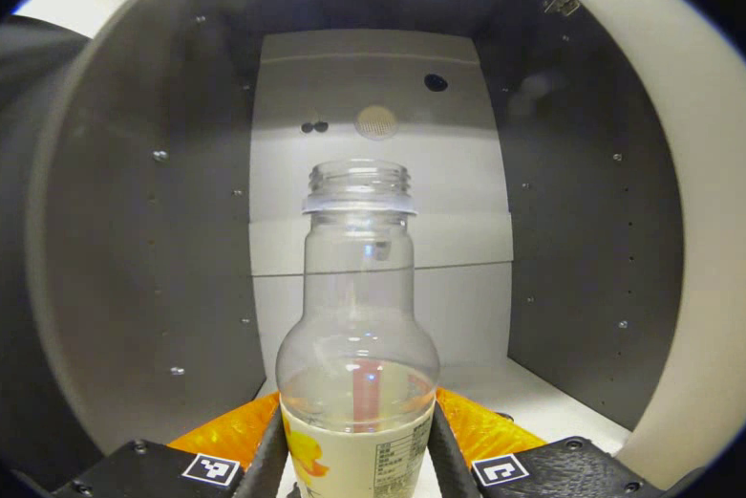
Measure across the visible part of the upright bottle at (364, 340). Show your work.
Actual size ~ 5.3 cm
Edge pixels: (283, 340), (432, 340)
Size in the image = 432 - 283 = 149 px
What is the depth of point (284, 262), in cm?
34.6
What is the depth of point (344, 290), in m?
0.098
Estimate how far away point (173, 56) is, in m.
0.143
